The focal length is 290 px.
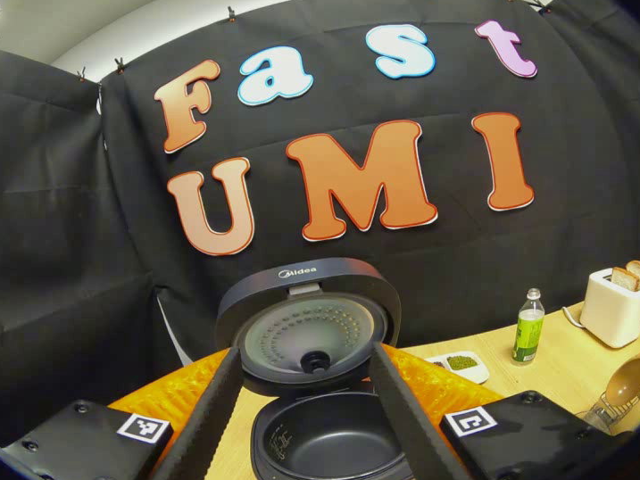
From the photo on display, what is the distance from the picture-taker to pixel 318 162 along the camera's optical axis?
718mm

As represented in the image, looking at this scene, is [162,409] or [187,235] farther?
[187,235]

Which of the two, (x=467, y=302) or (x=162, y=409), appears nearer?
(x=162, y=409)

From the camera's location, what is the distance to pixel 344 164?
705 mm

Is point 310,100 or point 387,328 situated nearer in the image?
point 387,328

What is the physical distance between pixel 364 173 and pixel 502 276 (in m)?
0.504

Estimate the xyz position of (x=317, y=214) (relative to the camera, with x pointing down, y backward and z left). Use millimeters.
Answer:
(-76, -746, 7)

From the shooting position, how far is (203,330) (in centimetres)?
104.9

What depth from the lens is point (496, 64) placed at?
538 millimetres

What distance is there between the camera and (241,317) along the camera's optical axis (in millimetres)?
284

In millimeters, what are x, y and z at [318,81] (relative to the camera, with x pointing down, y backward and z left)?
(-496, -678, -5)

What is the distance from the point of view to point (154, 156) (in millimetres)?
837

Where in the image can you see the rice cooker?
[331,450]

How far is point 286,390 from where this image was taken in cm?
37.6

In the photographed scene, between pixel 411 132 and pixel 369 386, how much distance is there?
64.1 cm

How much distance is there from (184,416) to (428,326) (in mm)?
795

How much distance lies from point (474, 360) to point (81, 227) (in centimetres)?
118.3

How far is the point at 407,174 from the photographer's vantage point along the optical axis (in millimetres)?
675
